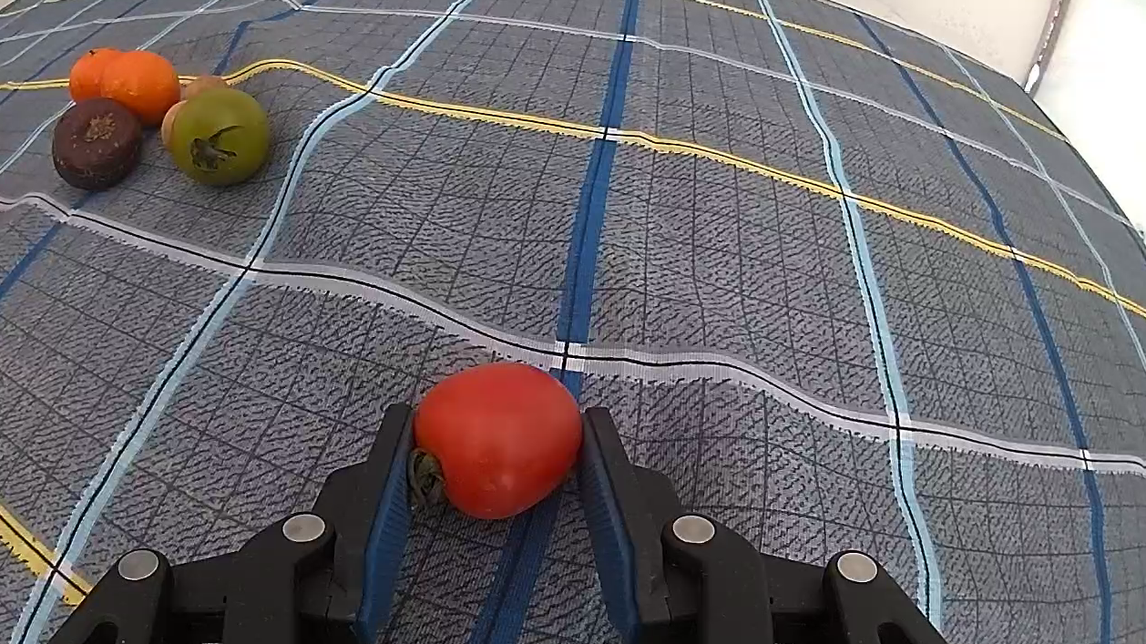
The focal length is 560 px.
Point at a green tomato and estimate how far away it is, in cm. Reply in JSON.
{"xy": [219, 135], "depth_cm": 17.7}
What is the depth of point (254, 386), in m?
0.138
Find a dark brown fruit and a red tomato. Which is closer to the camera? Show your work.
Dark brown fruit: pixel (97, 141), depth: about 18.6 cm
Red tomato: pixel (497, 437), depth: about 10.4 cm
Compare the depths: 10.4 < 18.6
Answer: red tomato
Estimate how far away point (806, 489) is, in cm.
11.8
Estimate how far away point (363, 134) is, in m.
0.217
